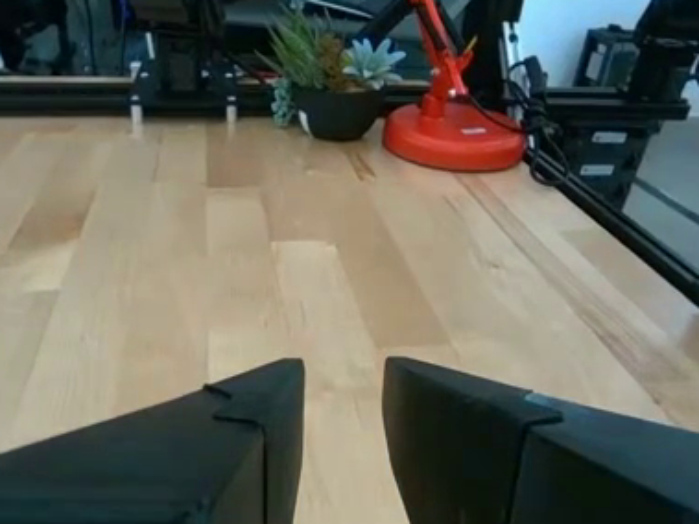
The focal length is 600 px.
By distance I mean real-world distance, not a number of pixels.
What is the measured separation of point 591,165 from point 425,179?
323 mm

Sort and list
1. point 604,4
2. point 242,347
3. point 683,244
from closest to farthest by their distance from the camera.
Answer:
point 242,347 < point 683,244 < point 604,4

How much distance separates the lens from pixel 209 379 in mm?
297

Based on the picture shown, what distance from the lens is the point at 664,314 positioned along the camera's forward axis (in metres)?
0.390

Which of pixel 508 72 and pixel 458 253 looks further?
pixel 508 72

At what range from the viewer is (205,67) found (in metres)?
0.660

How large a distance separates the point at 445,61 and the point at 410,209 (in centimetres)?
18.9

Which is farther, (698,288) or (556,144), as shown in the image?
(556,144)

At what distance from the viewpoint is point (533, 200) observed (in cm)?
53.1

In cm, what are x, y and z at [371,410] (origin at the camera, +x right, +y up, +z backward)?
(1.0, -7.3, -29.2)

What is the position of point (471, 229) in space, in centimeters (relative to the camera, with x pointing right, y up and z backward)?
(9.2, 2.4, -47.2)

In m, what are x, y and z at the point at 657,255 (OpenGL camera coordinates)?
(0.218, 0.004, -0.447)

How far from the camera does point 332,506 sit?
0.791ft

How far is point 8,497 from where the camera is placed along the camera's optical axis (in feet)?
0.119

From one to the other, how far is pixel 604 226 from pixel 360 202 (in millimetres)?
197

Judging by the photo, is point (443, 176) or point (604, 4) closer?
point (443, 176)

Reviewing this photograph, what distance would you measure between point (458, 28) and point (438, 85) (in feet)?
0.509

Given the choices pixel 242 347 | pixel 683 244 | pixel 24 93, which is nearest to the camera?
pixel 242 347

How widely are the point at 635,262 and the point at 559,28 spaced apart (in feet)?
8.823

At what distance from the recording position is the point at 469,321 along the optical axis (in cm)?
36.5

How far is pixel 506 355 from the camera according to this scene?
0.341 meters

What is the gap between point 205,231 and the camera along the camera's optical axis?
43.5 cm
